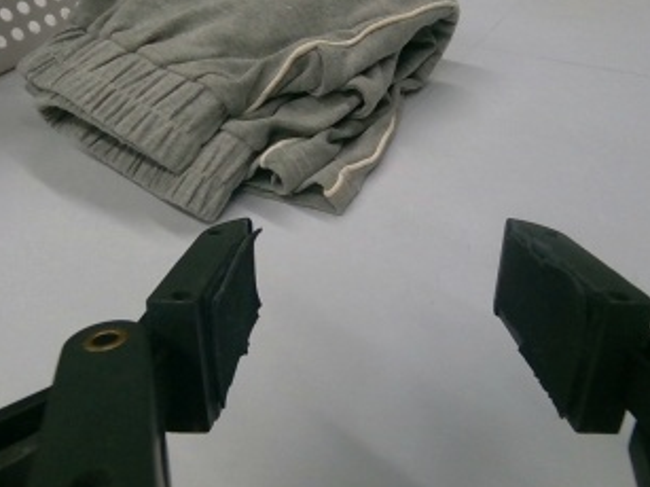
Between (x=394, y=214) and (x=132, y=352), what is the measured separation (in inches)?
6.39

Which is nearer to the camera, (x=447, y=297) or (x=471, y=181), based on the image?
(x=447, y=297)

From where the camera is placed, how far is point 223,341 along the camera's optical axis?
0.259ft

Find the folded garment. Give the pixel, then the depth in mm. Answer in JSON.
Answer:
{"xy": [253, 81], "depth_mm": 240}

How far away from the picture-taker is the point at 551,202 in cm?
20.6

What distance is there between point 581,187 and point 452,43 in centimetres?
16.5

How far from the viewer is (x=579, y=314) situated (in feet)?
0.24

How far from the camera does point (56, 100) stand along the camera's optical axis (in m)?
0.26

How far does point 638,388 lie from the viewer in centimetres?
6.9

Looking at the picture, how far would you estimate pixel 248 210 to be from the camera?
23.0 cm

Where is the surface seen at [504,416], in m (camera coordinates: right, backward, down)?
(0.058, -0.146, 0.055)

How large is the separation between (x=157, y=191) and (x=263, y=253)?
0.225 ft

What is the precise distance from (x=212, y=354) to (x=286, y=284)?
0.12 m

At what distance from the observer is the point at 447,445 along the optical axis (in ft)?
0.47

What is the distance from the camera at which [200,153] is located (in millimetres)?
224

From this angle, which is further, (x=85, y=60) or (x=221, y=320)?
(x=85, y=60)

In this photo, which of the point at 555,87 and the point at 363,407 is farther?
the point at 555,87

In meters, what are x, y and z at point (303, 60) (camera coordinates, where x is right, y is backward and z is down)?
(-0.011, -0.242, -0.097)
